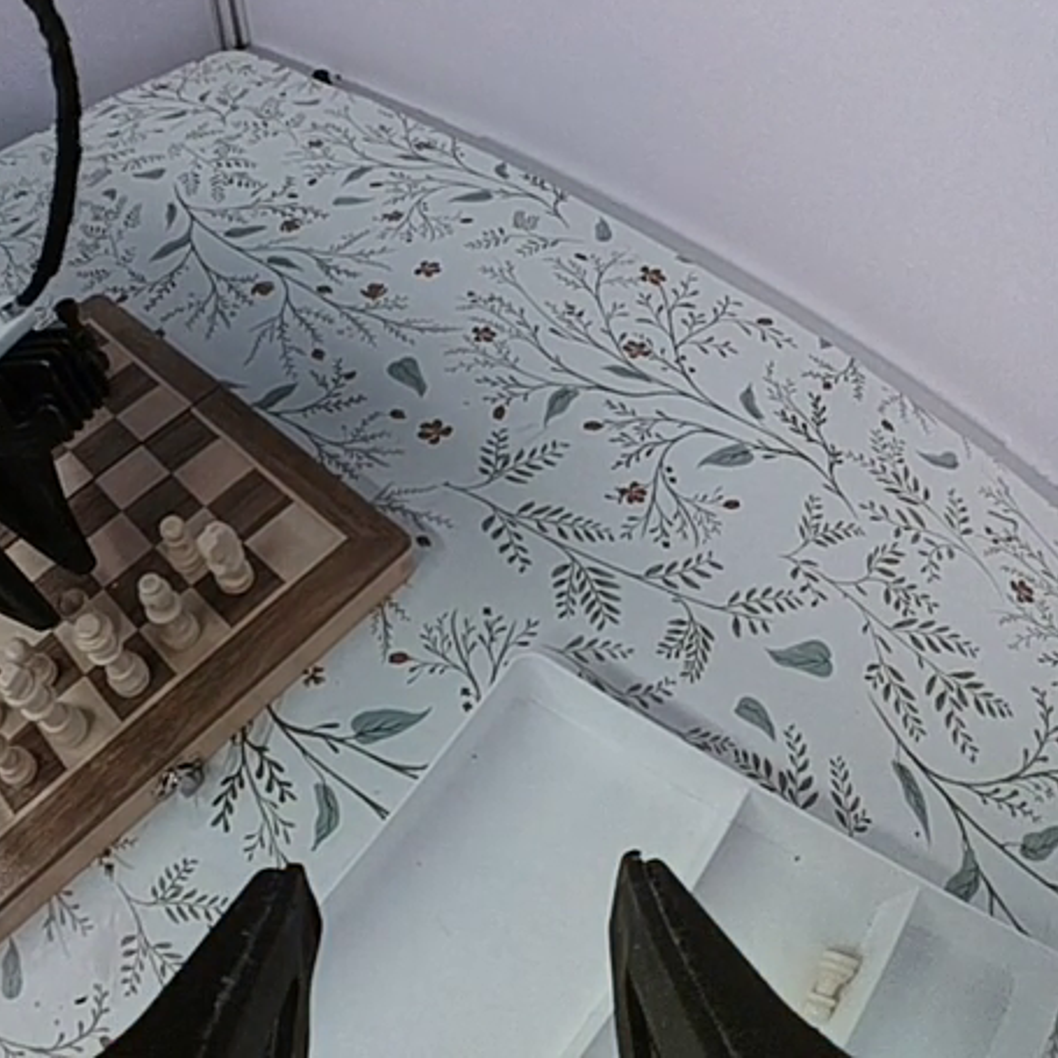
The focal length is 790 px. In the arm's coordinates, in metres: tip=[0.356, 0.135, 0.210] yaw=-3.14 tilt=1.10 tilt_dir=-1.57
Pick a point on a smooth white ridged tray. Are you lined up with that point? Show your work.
Smooth white ridged tray: pixel (468, 919)
Going straight down, the gripper lands at: (463, 977)
Error right in the image ≈ 0.002 m
Error up in the image ≈ 0.023 m
Image right, in the arm's axes = (cos(yaw), sin(yaw)) = (cos(-3.14), sin(-3.14)) = (-1.000, -0.002)
Image up, in the arm's axes = (-sin(yaw), cos(yaw)) = (0.002, -1.000)
Move = error right × image right + error up × image up = 0.002 × (-1.000, -0.002) + 0.023 × (0.002, -1.000) = (-0.002, -0.023) m
Target = tip + move = (0.356, 0.135) + (-0.002, -0.023) = (0.354, 0.112) m
Distance to move = √((-0.002)² + (-0.023)²) = 0.023 m
Lined up (within 0.02 m)? 0.023 ≥ 0.02, so no
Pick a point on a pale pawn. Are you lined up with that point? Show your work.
Pale pawn: pixel (219, 545)
Going straight down, the gripper lands at: (463, 977)
Error right in the image ≈ -0.092 m
Error up in the image ≈ 0.155 m
Image right, in the arm's axes = (cos(yaw), sin(yaw)) = (cos(-3.14), sin(-3.14)) = (-1.000, -0.002)
Image up, in the arm's axes = (-sin(yaw), cos(yaw)) = (0.002, -1.000)
Move = error right × image right + error up × image up = -0.092 × (-1.000, -0.002) + 0.155 × (0.002, -1.000) = (0.092, -0.155) m
Target = tip + move = (0.356, 0.135) + (0.092, -0.155) = (0.448, -0.020) m
Distance to move = √(0.092² + (-0.155)²) = 0.180 m
Lined up (within 0.02 m)? 0.180 ≥ 0.02, so no
